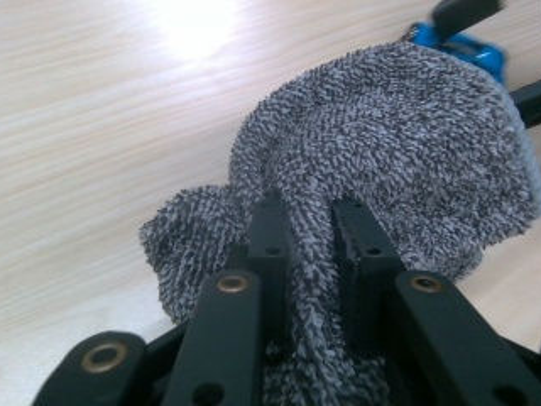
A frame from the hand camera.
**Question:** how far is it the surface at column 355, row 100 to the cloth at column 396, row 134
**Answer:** About 0.019 metres

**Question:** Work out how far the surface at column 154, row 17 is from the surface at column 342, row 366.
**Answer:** About 0.260 metres

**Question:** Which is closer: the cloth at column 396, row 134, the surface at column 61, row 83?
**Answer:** The cloth at column 396, row 134

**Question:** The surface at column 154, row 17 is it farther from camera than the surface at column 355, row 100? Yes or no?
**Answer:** Yes

